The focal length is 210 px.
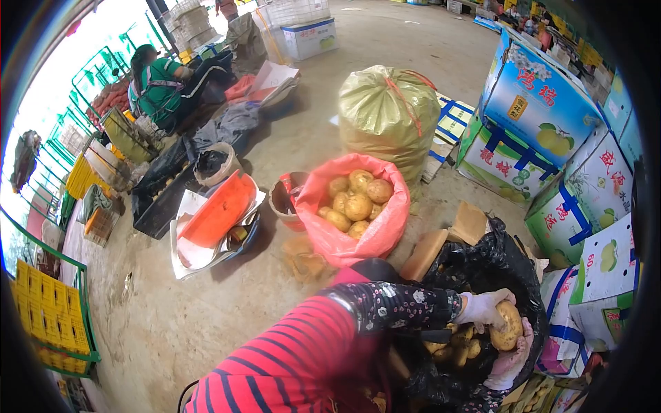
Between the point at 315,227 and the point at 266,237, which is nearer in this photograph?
the point at 315,227

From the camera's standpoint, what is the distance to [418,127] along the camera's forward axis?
46.8 centimetres

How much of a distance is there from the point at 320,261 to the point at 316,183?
0.295m

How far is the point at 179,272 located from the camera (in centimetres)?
64.0

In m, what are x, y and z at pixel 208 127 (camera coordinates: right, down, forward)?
(-0.752, -0.528, 1.144)

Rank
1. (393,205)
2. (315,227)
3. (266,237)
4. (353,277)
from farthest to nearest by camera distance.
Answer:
(266,237)
(315,227)
(393,205)
(353,277)

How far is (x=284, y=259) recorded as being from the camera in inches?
33.66

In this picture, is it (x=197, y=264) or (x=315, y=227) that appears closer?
(x=315, y=227)

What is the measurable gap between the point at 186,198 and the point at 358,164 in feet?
2.471

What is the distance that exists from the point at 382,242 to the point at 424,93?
1.299 ft

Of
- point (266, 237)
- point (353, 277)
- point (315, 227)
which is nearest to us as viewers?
point (353, 277)

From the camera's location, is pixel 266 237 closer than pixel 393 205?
No

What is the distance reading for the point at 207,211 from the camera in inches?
24.03

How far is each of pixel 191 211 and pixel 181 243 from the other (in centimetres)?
18.0

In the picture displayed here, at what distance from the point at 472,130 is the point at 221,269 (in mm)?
1437

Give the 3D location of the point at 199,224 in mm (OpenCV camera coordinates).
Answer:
(-419, 51, 618)

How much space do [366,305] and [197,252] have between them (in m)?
0.696

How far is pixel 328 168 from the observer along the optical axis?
0.577 meters

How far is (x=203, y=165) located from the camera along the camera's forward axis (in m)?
0.922

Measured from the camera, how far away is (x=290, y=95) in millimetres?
1367

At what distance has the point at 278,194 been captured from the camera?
833mm

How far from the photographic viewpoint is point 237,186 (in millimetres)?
725

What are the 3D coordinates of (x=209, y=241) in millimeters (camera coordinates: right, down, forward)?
(-412, 116, 666)
